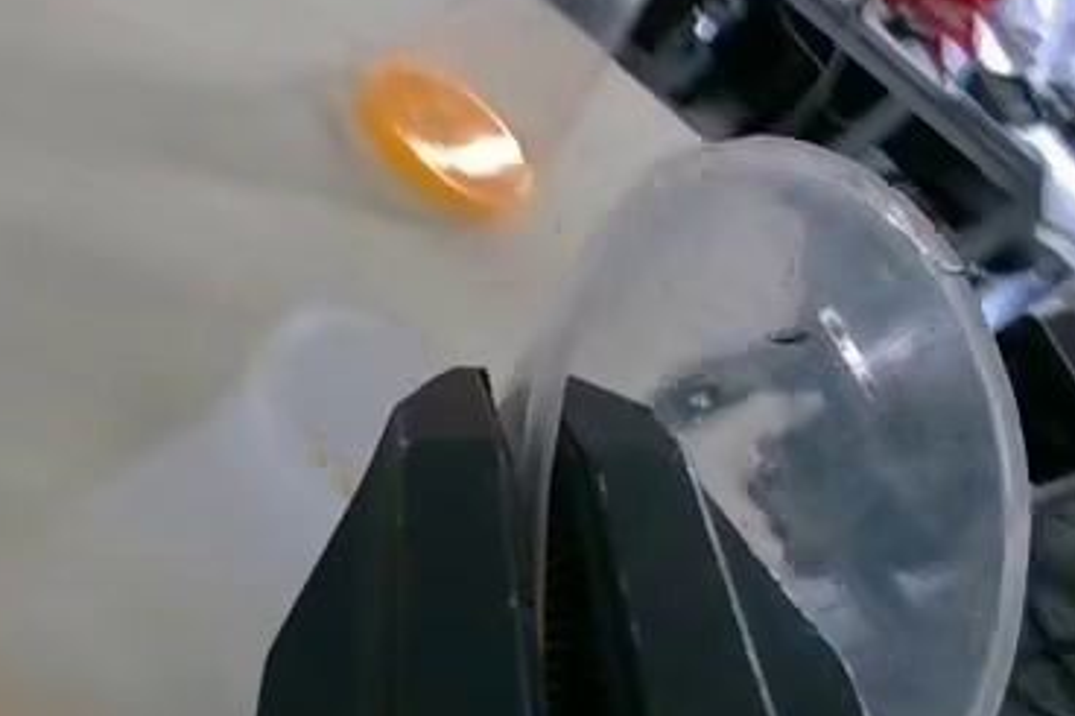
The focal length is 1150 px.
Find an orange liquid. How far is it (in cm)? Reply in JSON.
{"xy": [430, 130], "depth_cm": 53.6}
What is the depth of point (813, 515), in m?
0.150
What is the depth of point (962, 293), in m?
0.152
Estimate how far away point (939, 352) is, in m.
0.150
